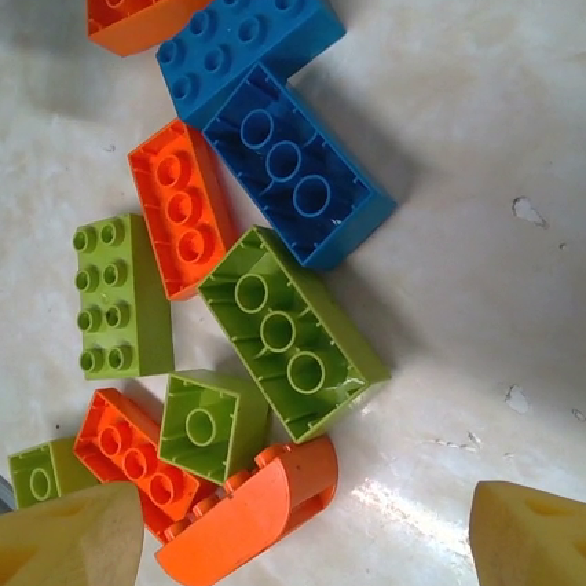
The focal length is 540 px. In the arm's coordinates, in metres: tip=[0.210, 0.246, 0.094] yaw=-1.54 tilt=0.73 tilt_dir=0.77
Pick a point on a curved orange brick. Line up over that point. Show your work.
Curved orange brick: pixel (255, 512)
Going straight down, the gripper lands at: (445, 433)
Gap right in the picture ≈ -0.049 m
Gap up in the picture ≈ -0.023 m
Picture right, in the arm's axes = (cos(yaw), sin(yaw)) = (cos(-1.54), sin(-1.54)) = (0.031, -1.000)
Picture up, in the arm's axes = (-sin(yaw), cos(yaw)) = (1.000, 0.031)
Move = gap right × picture right + gap up × picture up = -0.049 × (0.031, -1.000) + (-0.023) × (1.000, 0.031) = (-0.025, 0.048) m
New position = tip + move = (0.210, 0.246) + (-0.025, 0.048) = (0.185, 0.294) m
Length of the move = √((-0.025)² + 0.048²) = 0.054 m
Lined up already (within 0.02 m)? 0.054 ≥ 0.02, so no
